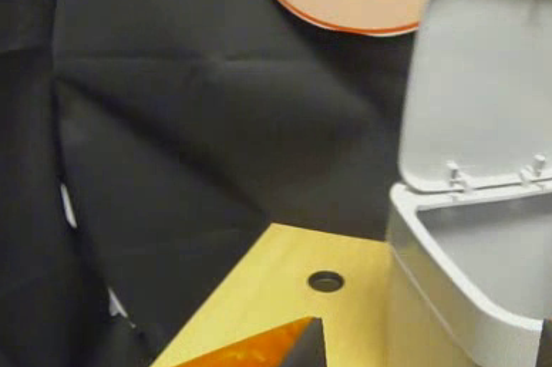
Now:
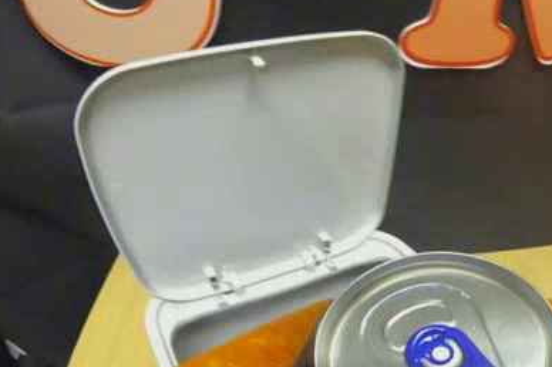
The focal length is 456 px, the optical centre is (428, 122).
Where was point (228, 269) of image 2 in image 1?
[465, 170]
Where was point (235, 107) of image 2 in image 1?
[520, 22]
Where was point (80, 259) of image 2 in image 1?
[234, 224]
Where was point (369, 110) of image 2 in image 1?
out of view
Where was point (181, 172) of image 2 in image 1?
[469, 65]
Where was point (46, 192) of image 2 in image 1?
[229, 142]
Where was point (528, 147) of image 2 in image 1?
out of view
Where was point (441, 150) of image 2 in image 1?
out of view
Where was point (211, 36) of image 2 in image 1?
hidden
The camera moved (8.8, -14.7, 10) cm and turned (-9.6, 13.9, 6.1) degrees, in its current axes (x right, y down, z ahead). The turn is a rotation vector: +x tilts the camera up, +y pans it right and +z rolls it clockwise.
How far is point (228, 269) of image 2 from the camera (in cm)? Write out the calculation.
Match in image 1: (465, 170)
Lens distortion: too large to triangulate
Depth by eye ≈ 31.1 cm
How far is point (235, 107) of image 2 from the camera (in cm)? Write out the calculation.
Match in image 1: (520, 22)
Lens distortion: too large to triangulate
Depth by eye ≈ 25.2 cm
